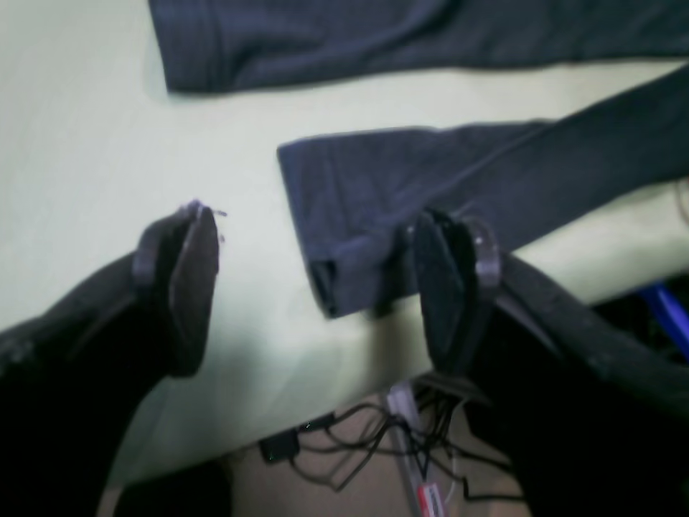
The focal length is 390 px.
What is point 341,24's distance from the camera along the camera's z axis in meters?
0.17

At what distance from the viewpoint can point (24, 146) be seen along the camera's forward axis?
130mm

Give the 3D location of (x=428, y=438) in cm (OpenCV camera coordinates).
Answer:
(17.8, 38.9, 84.8)

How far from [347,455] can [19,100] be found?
32.84 inches

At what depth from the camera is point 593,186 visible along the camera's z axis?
0.566ft

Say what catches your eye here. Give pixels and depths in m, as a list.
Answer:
- sleeve cuff (349, 237): 0.149 m

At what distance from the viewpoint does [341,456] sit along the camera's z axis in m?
0.81

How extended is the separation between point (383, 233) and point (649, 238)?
135mm

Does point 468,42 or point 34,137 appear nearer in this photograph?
point 34,137

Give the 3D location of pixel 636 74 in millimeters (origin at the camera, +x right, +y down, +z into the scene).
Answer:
(151, -96, 211)

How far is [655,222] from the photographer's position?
7.58 inches

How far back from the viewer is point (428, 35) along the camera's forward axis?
0.18 m

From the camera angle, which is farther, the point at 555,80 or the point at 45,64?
the point at 555,80

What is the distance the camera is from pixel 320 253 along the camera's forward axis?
148mm

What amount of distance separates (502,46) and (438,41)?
0.03 metres

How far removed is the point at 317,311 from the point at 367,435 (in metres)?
0.77

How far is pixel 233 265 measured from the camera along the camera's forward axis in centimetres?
14.5
